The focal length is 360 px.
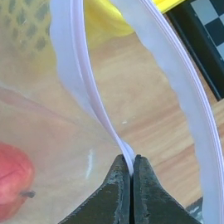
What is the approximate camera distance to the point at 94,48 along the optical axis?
0.46m

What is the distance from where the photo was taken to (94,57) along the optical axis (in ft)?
1.51

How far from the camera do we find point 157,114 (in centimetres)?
47.7

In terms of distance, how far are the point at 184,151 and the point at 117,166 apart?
1.214 ft

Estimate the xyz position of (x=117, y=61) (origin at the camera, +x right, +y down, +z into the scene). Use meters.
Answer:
(0.008, -0.065, 0.470)

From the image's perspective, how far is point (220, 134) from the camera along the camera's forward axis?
514mm

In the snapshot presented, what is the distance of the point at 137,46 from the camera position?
1.599 feet

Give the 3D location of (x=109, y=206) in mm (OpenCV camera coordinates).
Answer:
(0, 24, 92)

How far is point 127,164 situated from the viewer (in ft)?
0.43

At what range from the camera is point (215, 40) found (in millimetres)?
501

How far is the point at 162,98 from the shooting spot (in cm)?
48.6

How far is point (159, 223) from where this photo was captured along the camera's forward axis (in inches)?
3.15

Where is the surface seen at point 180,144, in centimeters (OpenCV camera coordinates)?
(9.3, 4.5, 48.1)
